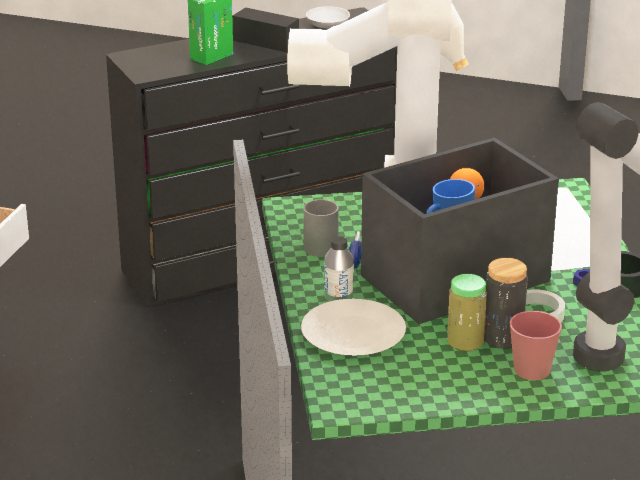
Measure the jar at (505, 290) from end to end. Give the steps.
Actual span: about 16.1 cm
Edge pixels: (504, 348), (507, 258)
Span in the image = sqrt((507 - 504)^2 + (348 - 258)^2) = 90 px
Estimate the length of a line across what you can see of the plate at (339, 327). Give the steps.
Actual span: about 18.7 cm
Edge pixels: (301, 327), (405, 327)
Span in the image = 405 - 301 = 104 px
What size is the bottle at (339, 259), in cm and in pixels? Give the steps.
Actual span: about 12.0 cm
Edge pixels: (339, 236), (339, 299)
Span in the image = 299 - 236 = 63 px
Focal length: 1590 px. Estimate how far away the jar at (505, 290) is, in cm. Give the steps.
Distance from the camera = focal length * actual span / span in the image = 1590 * 16.1 / 90 = 284.4 cm
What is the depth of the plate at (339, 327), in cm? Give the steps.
Distance from the camera = focal length * actual span / span in the image = 1590 * 18.7 / 104 = 285.9 cm
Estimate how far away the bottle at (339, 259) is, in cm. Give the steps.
Distance from the camera = focal length * actual span / span in the image = 1590 * 12.0 / 63 = 302.9 cm
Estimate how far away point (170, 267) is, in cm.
419.3
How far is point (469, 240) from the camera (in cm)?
285.7
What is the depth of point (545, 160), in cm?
499.2
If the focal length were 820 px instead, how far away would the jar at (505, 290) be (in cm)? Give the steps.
Distance from the camera = focal length * actual span / span in the image = 820 * 16.1 / 90 = 146.7 cm
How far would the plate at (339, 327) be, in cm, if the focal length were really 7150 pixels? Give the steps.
Distance from the camera = focal length * actual span / span in the image = 7150 * 18.7 / 104 = 1285.6 cm
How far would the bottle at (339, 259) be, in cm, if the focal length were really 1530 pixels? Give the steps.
Distance from the camera = focal length * actual span / span in the image = 1530 * 12.0 / 63 = 291.4 cm
